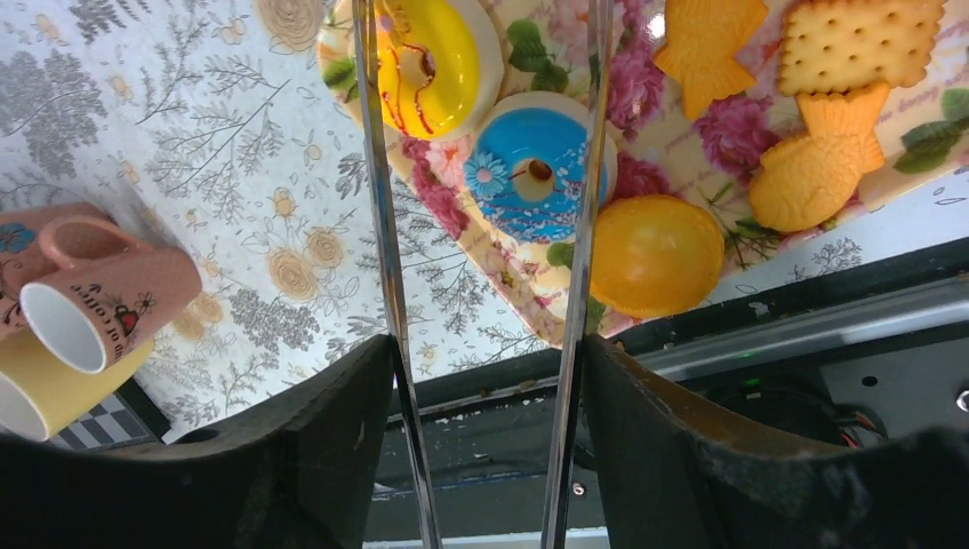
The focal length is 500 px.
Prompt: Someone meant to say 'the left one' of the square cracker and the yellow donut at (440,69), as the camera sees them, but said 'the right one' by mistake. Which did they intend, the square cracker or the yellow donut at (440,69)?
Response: the yellow donut

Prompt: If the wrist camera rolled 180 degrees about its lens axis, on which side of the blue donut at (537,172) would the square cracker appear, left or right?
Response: left

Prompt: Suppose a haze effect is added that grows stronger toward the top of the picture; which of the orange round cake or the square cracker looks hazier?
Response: the square cracker

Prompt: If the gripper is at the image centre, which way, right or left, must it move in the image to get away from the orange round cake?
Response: left

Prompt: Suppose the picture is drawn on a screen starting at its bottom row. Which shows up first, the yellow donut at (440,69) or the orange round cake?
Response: the orange round cake

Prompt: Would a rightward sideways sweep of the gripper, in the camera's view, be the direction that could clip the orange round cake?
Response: yes

